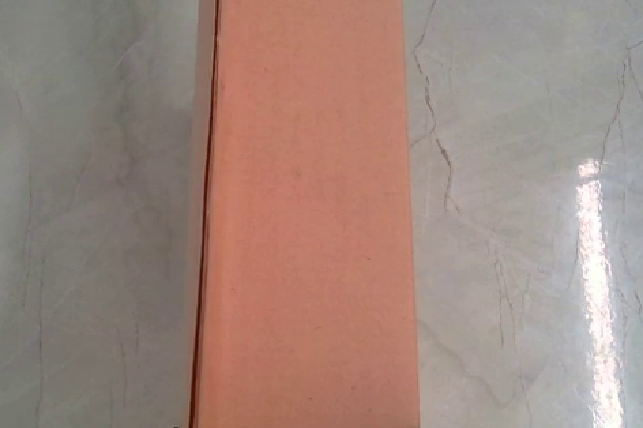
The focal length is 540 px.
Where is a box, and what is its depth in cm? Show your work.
Position in the image: (305, 206)
Edges: (202, 260), (412, 260)
Size in the image = 412 − 202 = 210 px
Real size ≈ 3.6 cm
Depth = focal length × real size / size in the image = 540 × 3.6 / 210 = 9.3 cm
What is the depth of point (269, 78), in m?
0.10
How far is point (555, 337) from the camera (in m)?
0.19
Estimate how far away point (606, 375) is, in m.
0.19
